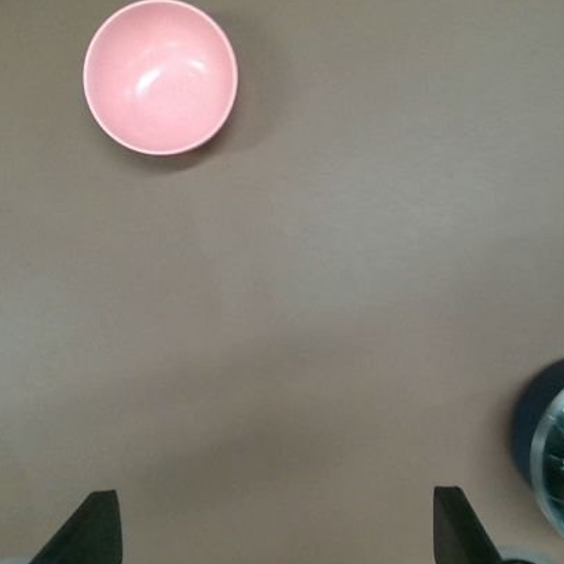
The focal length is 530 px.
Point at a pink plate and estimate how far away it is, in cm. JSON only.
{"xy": [161, 76], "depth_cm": 51.3}
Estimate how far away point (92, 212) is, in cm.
52.8
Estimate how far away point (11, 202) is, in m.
0.531
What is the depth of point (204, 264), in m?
0.527
